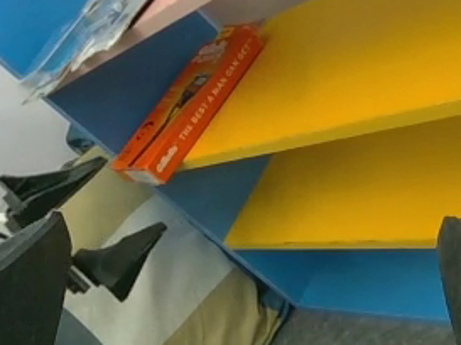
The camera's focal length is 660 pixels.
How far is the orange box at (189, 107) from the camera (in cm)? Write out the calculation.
Actual span ≈ 19.6 cm
Edge pixels: (134, 179), (252, 25)
Span in the image = sqrt((252 - 134)^2 + (179 - 25)^2) = 194 px
Depth = focal length * actual span / span in the image = 660 * 19.6 / 194 = 66.7 cm
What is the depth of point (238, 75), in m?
0.64
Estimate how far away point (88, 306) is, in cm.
76.3
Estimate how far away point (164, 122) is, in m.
0.65
